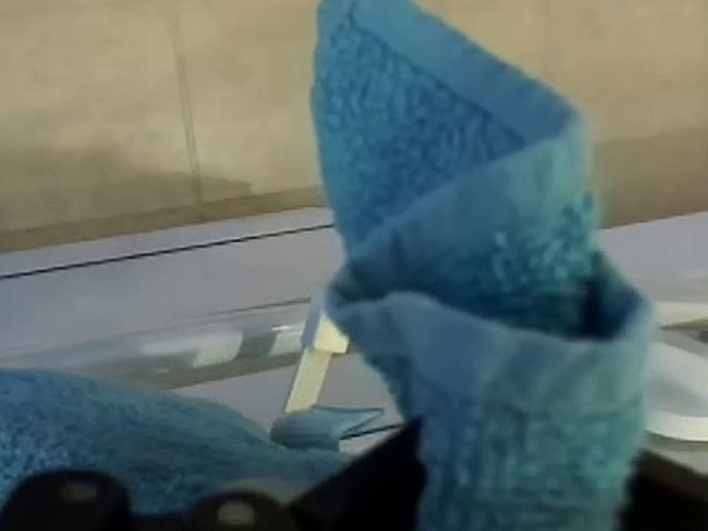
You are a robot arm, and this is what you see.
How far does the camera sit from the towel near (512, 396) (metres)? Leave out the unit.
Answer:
0.135
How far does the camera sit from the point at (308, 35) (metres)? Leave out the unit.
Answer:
1.259
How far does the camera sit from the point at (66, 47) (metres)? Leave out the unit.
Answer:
1.168
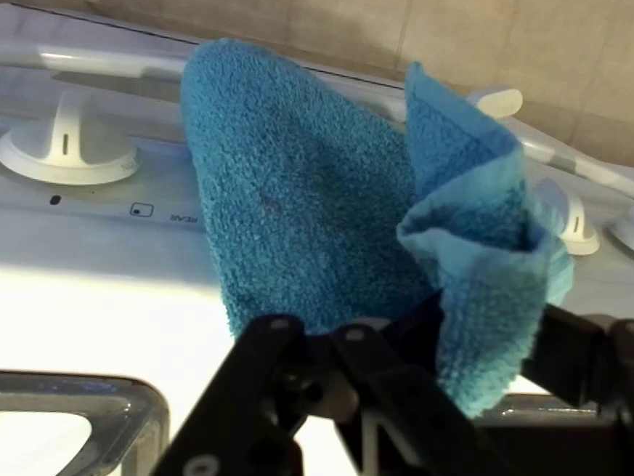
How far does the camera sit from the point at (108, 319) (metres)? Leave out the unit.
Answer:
0.214
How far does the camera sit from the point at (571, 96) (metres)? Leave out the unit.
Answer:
1.150
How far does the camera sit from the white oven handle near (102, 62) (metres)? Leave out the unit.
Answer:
0.321
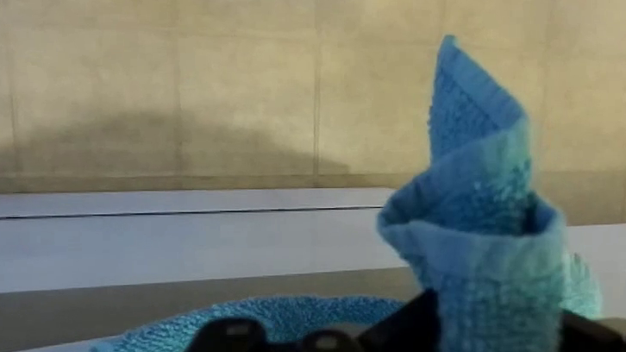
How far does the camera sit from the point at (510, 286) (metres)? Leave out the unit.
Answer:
0.130
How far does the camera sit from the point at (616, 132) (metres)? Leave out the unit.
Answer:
1.259
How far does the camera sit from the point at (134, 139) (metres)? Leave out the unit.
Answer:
1.030
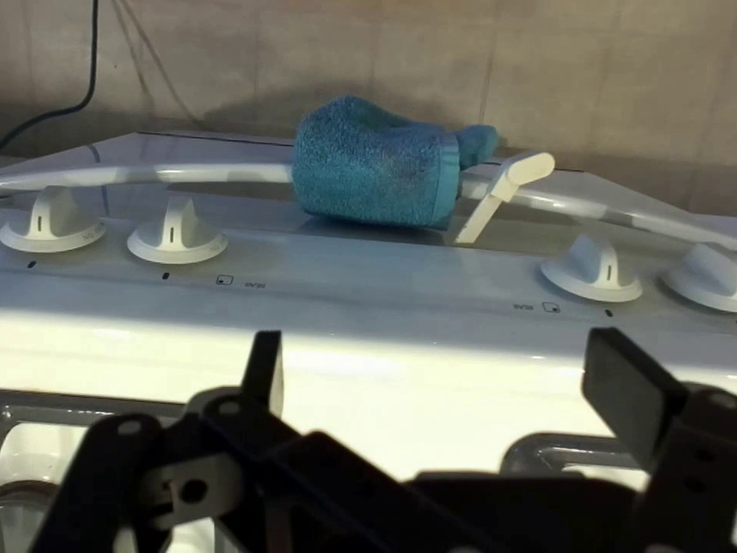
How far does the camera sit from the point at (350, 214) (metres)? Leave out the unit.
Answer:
0.410
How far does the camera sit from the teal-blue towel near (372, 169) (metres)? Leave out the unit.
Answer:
0.391
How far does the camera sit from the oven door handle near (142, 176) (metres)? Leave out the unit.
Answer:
0.406
